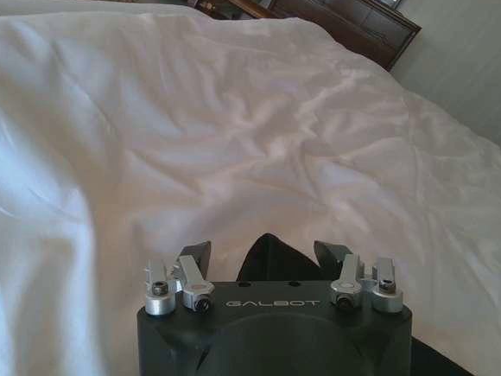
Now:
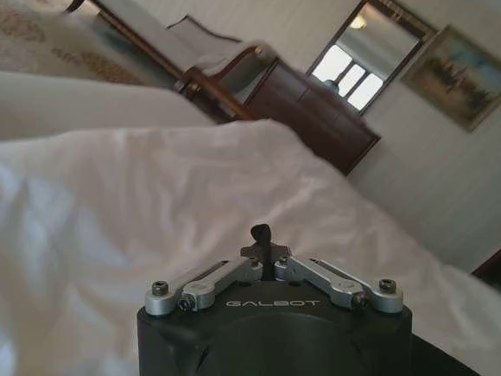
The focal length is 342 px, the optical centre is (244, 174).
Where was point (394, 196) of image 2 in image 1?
[438, 94]
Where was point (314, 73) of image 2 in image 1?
out of view
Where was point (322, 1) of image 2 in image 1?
out of view
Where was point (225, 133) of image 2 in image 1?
[255, 24]
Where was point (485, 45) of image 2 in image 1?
out of view
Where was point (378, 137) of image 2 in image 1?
[418, 28]
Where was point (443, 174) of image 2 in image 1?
[495, 60]
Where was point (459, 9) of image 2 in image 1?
out of view
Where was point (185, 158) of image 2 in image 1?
[218, 42]
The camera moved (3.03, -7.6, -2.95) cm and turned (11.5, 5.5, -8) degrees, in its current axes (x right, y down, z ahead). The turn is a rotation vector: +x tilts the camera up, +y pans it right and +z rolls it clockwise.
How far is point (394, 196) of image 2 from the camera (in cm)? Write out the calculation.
Same point in image 1: (438, 94)
Lens distortion: small
Without the rotation = (438, 94) rotated by (-11.5, -5.5, 8) degrees = (398, 190)
Disparity in y = 190 − 196 = -6 px, too small to triangulate
Estimated depth ≈ 337.0 cm
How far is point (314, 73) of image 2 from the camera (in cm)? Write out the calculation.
Same point in image 1: out of view, so can't triangulate
Estimated depth ≈ 334.8 cm
